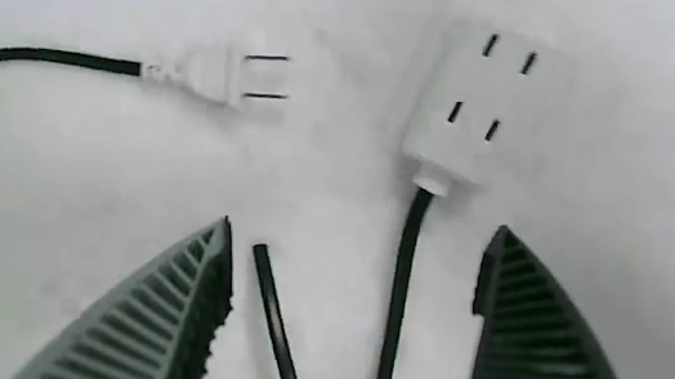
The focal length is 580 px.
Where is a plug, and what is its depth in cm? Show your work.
Position in the image: (495, 87)
Edge pixels: (434, 193), (523, 36)
Size in pixels = sqrt((523 - 434)**2 + (193 - 36)**2) = 180 px
Real size ~ 5.9 cm
Distance from the camera = focal length * real size / size in pixels = 580 * 5.9 / 180 = 19.0 cm
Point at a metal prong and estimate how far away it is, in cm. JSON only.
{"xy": [249, 94], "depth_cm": 20.5}
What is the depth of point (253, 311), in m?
0.210
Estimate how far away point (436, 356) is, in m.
0.198
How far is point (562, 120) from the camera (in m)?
0.189
